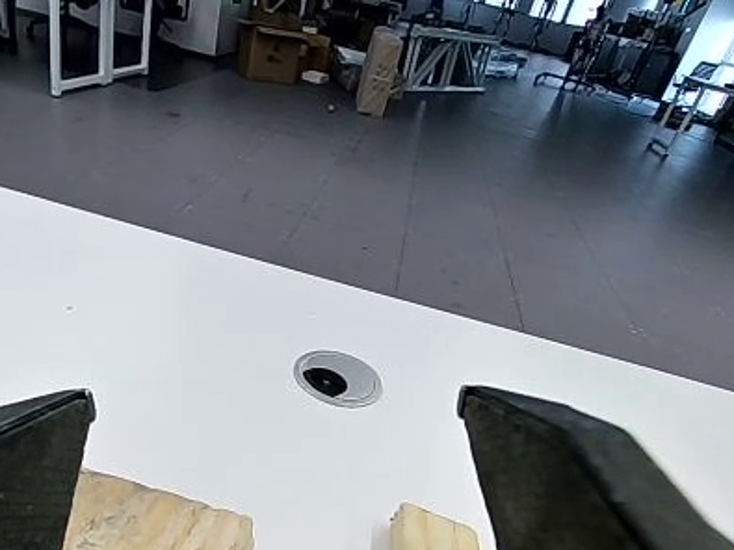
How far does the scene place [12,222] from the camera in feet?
1.414

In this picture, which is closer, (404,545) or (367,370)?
(404,545)

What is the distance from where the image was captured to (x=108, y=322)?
35.0 cm

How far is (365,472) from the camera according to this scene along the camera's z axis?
0.292m

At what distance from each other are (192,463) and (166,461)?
0.043 ft

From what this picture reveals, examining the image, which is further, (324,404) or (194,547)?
(324,404)

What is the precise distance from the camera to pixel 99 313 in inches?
13.98

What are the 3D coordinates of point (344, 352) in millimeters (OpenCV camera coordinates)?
(-15, 53, 390)

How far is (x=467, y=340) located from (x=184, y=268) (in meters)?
0.228

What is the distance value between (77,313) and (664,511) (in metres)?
0.362

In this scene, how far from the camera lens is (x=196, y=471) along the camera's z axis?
26.0cm

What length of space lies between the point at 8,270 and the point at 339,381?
0.246 m

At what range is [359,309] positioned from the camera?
1.482 ft

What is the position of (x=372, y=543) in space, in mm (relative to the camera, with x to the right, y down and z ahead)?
(4, 125, 252)

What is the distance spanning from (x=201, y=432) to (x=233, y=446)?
2.0 cm

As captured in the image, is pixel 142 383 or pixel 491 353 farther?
pixel 491 353

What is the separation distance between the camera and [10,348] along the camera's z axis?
0.302 meters

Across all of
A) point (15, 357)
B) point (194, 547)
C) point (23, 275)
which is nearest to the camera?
point (194, 547)

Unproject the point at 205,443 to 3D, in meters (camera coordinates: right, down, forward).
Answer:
(-0.084, 0.087, 0.279)

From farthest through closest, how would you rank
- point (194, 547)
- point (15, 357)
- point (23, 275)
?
point (23, 275)
point (15, 357)
point (194, 547)

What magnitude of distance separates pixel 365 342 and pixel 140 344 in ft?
0.516

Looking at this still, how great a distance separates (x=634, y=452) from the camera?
0.235ft

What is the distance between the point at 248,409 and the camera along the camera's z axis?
31.1 cm
